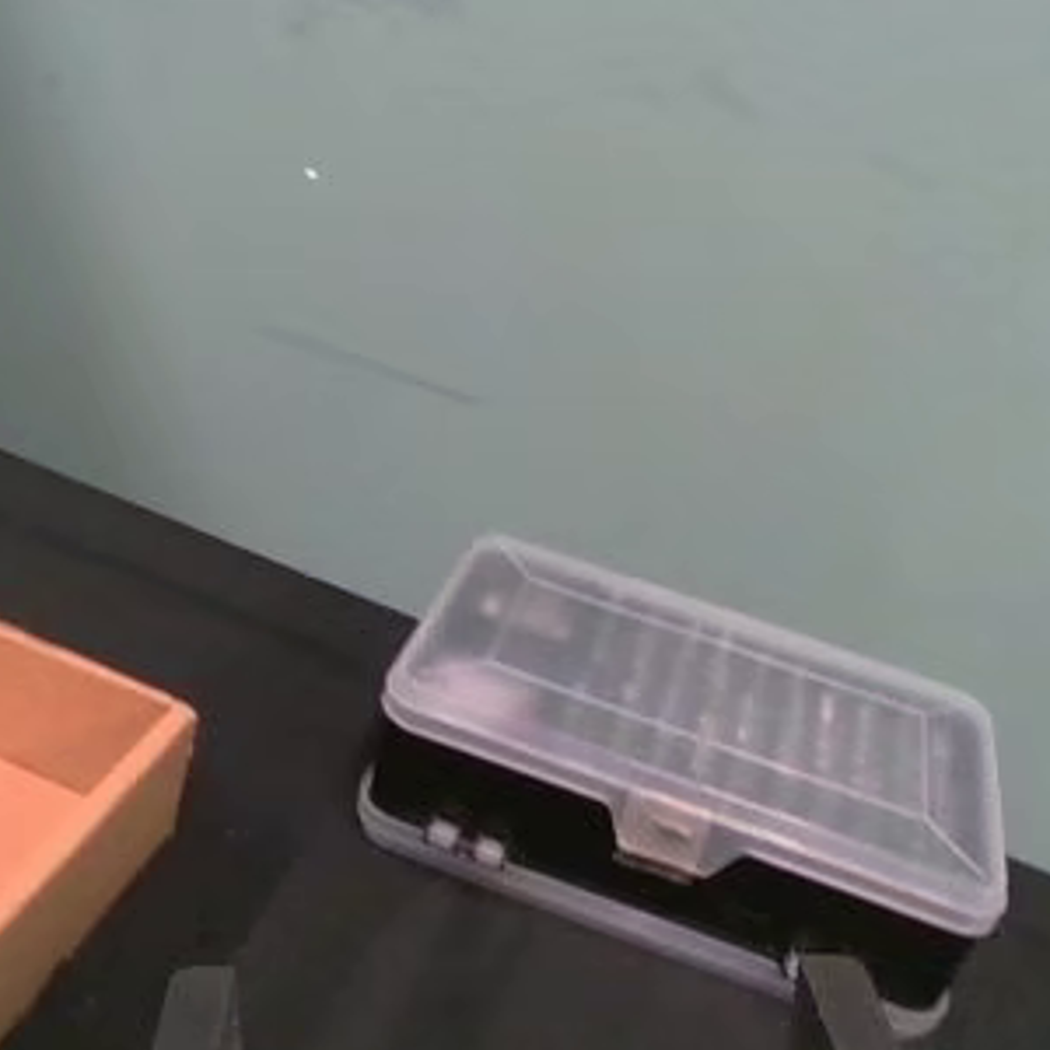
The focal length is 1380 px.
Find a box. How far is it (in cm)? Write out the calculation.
Pixel: (715, 785)
Endpoints: (394, 676), (1005, 889)
Apparent size = √((1005 - 394)² + (889 - 676)²) = 647 px
Real size ≈ 15.1 cm
Depth = focal length × real size / apparent size = 1380 × 15.1 / 647 = 32.2 cm
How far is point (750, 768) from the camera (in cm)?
33.6
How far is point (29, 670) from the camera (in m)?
0.340
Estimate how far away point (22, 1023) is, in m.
0.290
